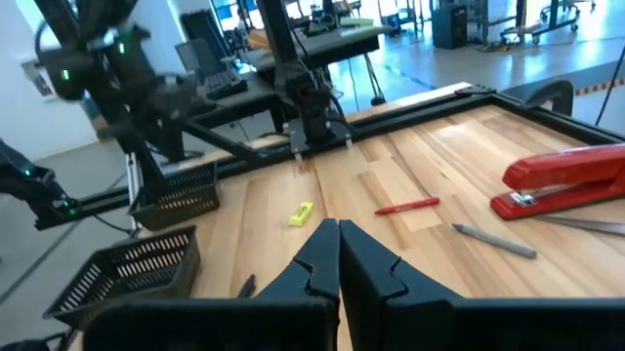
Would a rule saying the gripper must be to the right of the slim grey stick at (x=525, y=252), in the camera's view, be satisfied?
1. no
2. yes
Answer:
1.
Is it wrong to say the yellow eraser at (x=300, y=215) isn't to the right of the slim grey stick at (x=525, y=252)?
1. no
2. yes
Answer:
1.
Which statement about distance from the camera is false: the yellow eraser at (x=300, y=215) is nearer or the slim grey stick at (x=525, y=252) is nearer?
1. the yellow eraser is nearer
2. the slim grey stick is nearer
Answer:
1.
